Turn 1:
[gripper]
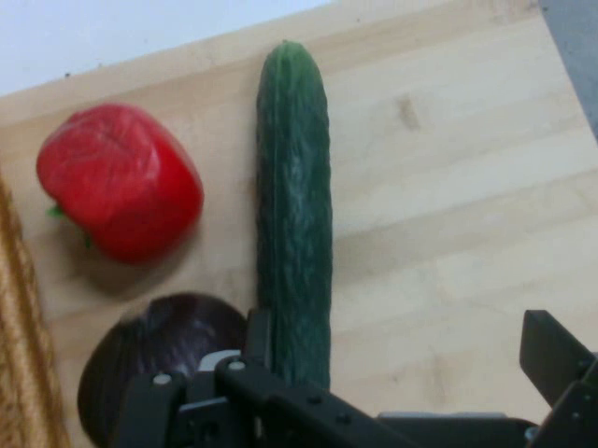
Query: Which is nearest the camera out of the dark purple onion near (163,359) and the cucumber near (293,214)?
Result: Closer: the dark purple onion
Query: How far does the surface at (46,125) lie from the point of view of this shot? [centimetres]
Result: About 34.0 centimetres.
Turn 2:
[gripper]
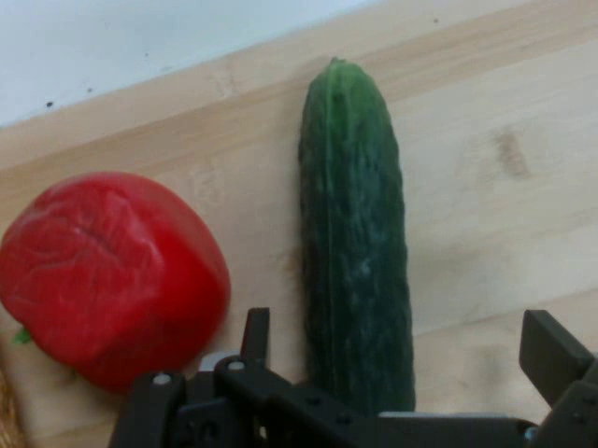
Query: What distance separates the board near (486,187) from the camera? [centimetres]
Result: 23.3 centimetres from the camera.
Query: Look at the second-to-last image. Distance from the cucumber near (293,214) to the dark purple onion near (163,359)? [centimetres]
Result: Around 9.1 centimetres.
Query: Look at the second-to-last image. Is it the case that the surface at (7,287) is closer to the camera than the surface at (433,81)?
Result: Yes
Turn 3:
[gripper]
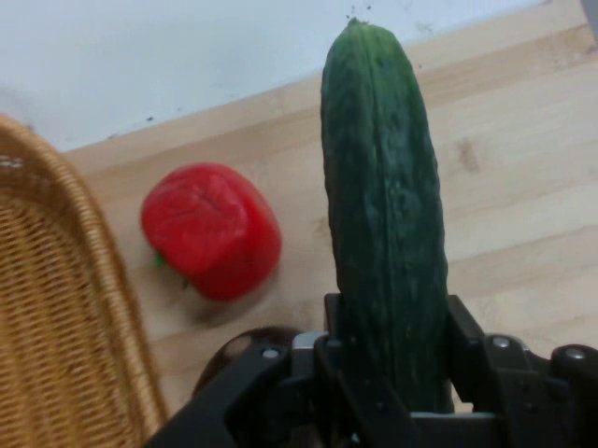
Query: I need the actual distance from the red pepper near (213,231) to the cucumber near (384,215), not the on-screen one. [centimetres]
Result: I'd say 16.8 centimetres.
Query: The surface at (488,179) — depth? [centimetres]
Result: 34.7 centimetres from the camera.
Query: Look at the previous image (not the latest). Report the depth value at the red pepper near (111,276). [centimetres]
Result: Maybe 18.2 centimetres.
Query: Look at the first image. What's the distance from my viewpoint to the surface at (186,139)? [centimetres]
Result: I'd estimate 33.3 centimetres.
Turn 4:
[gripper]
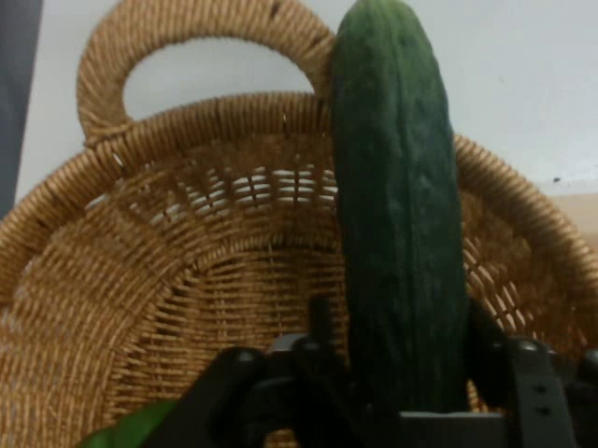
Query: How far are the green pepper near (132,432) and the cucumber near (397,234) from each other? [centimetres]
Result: 12.7 centimetres or so.
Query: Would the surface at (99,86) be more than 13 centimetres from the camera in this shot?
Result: Yes
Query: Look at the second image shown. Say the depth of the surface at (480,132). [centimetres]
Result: Its depth is about 23.6 centimetres.
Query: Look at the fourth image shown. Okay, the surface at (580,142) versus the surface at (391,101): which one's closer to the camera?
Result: It's the surface at (391,101).
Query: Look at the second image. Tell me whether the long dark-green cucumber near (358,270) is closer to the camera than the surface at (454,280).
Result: Yes
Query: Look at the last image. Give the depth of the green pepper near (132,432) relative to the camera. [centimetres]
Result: Maybe 20.5 centimetres.
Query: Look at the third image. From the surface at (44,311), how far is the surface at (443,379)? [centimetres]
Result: It comes to 30.7 centimetres.
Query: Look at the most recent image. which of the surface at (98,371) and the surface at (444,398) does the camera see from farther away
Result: The surface at (98,371) is the more distant one.
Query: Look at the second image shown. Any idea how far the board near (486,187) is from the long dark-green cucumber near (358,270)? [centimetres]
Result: They're about 7.6 centimetres apart.
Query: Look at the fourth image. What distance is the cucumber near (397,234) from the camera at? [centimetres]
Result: The depth is 14.5 centimetres.
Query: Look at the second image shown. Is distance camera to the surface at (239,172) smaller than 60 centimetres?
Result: Yes
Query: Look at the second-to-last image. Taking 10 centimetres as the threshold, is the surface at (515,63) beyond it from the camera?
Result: Yes
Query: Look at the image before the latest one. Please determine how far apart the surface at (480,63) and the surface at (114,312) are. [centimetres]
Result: 26.5 centimetres or so.
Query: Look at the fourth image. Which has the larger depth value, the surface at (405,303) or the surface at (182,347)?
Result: The surface at (182,347), it's more distant.
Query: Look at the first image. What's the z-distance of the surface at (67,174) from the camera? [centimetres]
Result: It's 26.7 centimetres away.
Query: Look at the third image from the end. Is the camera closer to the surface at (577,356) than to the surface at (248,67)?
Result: Yes
